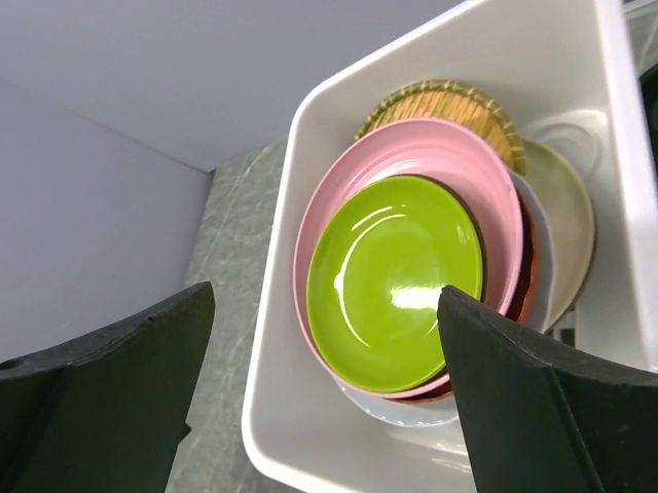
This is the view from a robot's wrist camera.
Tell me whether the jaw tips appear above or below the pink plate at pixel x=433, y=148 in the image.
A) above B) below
B)
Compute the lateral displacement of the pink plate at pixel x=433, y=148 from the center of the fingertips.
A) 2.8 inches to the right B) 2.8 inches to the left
A)
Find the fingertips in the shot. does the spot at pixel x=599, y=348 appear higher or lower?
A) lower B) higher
A)
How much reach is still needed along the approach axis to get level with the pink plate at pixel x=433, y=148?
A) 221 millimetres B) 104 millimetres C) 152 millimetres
C)
